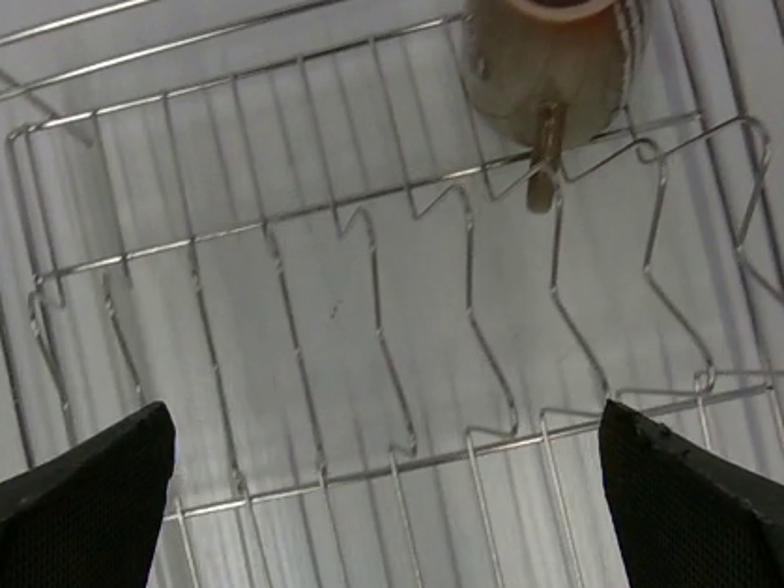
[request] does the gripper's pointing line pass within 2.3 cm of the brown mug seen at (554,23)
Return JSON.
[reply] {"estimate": false}
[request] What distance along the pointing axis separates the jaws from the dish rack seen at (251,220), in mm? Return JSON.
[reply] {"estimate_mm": 158}
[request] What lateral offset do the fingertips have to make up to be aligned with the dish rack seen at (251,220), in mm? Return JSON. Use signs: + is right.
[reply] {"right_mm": -58}
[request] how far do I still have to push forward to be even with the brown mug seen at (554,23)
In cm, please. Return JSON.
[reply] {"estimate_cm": 10.9}
